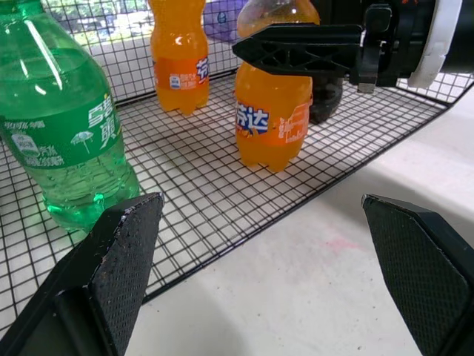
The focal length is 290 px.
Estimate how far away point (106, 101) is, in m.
0.163
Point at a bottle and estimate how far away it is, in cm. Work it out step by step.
Position in the image: (180, 50)
Edges: (153, 58), (207, 55)
Size in the image = sqrt((207 - 153)^2 + (58 - 55)^2) = 54 px
True size ≈ 5.7 cm
Depth = focal length * true size / size in the image = 290 * 5.7 / 54 = 30.6 cm
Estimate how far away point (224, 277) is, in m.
0.184
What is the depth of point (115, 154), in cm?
18.4
